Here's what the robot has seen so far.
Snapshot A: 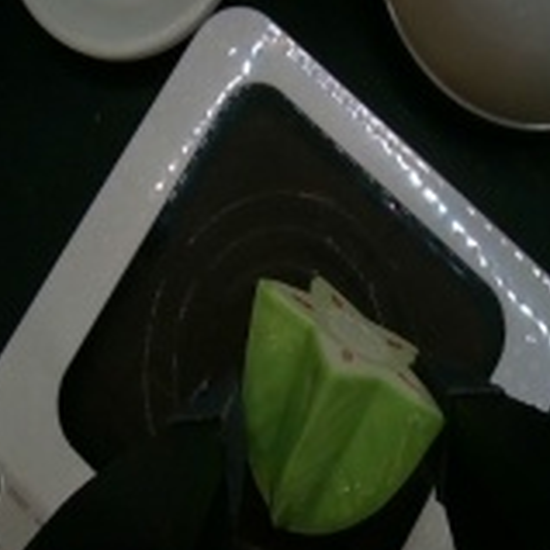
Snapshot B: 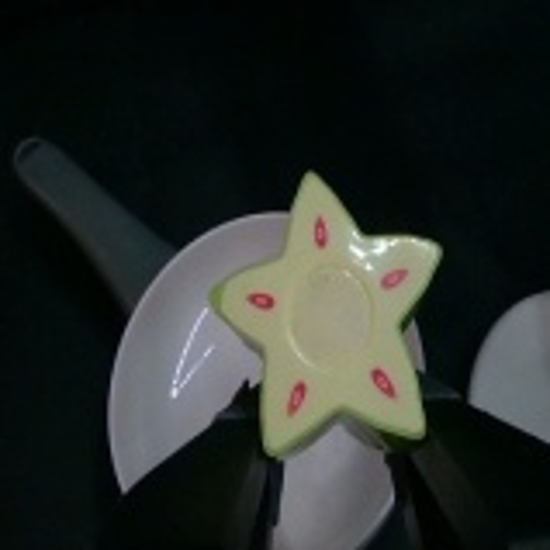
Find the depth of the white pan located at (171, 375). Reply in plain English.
The camera's distance to the white pan located at (171, 375) comes out to 23.7 cm.
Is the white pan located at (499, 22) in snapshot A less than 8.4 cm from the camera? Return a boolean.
False
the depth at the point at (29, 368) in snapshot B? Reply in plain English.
The point at (29, 368) in snapshot B is at a depth of 27.1 cm.
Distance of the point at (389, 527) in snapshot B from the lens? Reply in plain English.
The range from the camera to the point at (389, 527) in snapshot B is 20.5 cm.
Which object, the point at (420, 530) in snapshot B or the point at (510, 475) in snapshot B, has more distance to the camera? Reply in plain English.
Of the pair the point at (420, 530) in snapshot B and the point at (510, 475) in snapshot B, the one farther out is the point at (420, 530) in snapshot B.
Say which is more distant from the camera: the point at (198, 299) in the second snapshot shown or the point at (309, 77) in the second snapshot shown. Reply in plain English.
Of the point at (198, 299) in the second snapshot shown and the point at (309, 77) in the second snapshot shown, the one farther from the camera is the point at (309, 77) in the second snapshot shown.
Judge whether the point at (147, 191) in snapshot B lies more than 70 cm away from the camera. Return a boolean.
False
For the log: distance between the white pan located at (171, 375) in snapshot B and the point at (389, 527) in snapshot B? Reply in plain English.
From the white pan located at (171, 375) in snapshot B to the point at (389, 527) in snapshot B it is 10.4 cm.
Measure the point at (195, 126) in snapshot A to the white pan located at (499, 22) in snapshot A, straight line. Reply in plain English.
The estimated distance from the white pan located at (499, 22) in snapshot A to the point at (195, 126) in snapshot A is 10.4 cm.
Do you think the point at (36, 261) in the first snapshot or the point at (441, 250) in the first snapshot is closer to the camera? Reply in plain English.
Comparing the point at (36, 261) in the first snapshot with the point at (441, 250) in the first snapshot, the nearer to the camera is the point at (441, 250) in the first snapshot.
